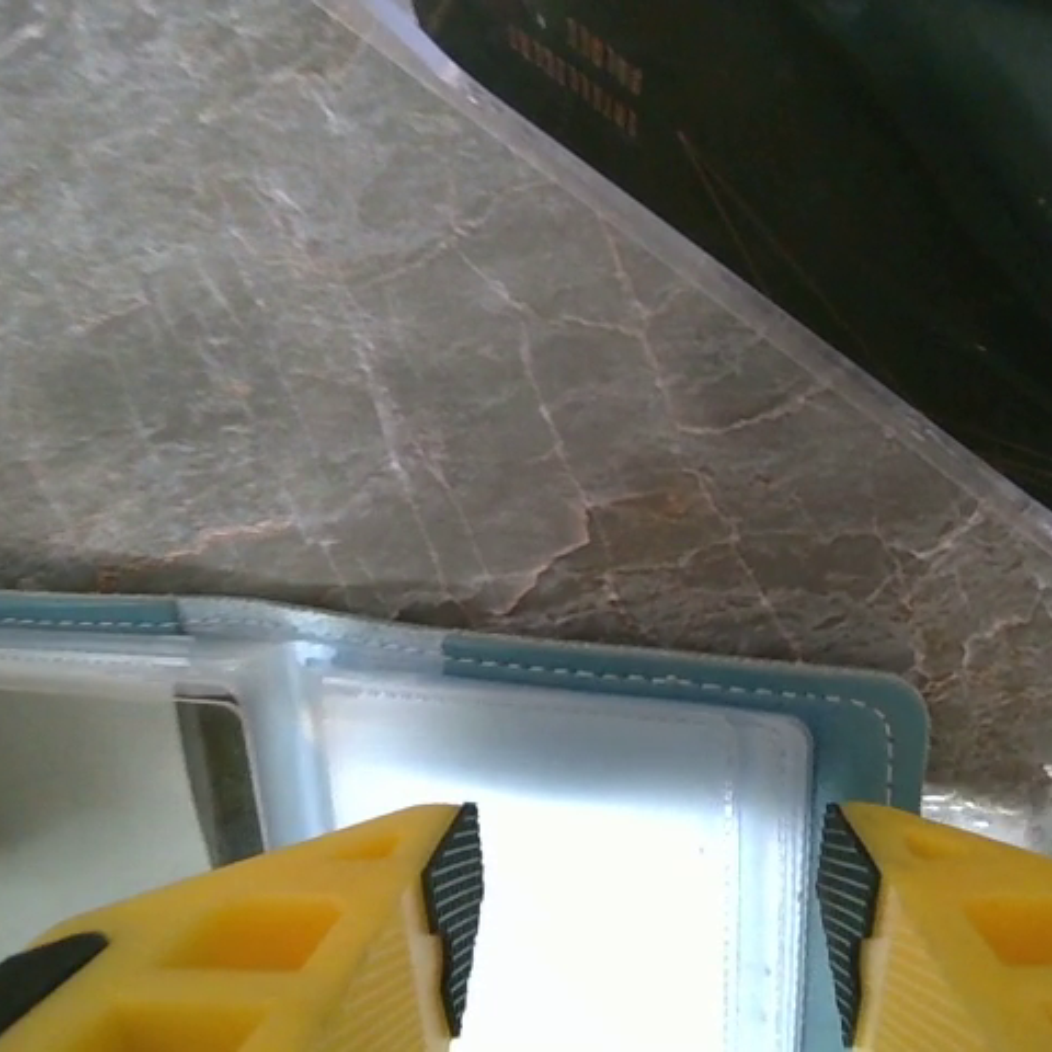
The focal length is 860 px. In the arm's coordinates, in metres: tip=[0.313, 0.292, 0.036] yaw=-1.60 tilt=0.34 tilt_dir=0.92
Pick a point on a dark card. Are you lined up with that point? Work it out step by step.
Dark card: pixel (923, 176)
Going straight down, the gripper lands at: (668, 801)
Gap right in the picture ~ 0.023 m
Gap up in the picture ~ 0.066 m
Picture right, in the arm's axes = (cos(yaw), sin(yaw)) = (cos(-1.60), sin(-1.60)) = (-0.029, -1.000)
Picture up, in the arm's axes = (-sin(yaw), cos(yaw)) = (1.000, -0.029)
Move = gap right * picture right + gap up * picture up = 0.023 * (-0.029, -1.000) + 0.066 * (1.000, -0.029) = (0.065, -0.025) m
New position = tip + move = (0.313, 0.292) + (0.065, -0.025) = (0.378, 0.267) m
Length of the move = sqrt(0.065**2 + (-0.025)**2) = 0.070 m
Lined up (within 0.02 m)? 0.070 >= 0.02, so no
